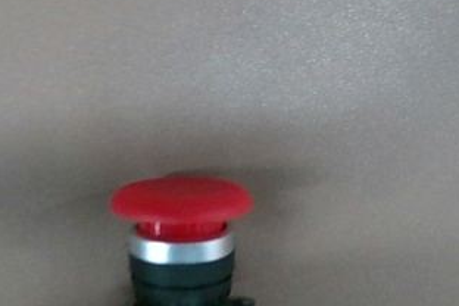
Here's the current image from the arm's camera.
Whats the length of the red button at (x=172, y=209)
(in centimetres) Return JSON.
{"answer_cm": 3.9}
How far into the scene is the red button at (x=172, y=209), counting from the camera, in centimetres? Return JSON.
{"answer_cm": 15.8}
